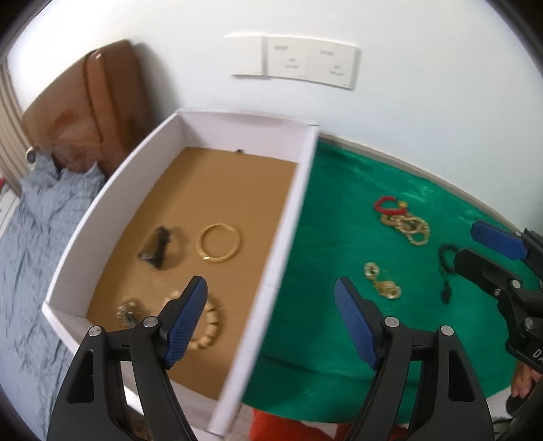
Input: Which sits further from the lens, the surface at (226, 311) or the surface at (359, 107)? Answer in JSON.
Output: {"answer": "surface at (359, 107)"}
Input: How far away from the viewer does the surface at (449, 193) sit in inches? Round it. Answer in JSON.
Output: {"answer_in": 14}
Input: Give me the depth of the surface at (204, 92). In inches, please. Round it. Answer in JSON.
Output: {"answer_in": 16}
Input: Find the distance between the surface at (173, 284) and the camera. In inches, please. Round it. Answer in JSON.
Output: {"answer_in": 11}
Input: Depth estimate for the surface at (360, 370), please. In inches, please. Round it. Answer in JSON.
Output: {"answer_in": 9}
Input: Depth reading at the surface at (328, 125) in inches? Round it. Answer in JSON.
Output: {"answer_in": 16}
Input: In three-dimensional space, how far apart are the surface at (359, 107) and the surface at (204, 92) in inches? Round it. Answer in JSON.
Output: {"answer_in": 14}
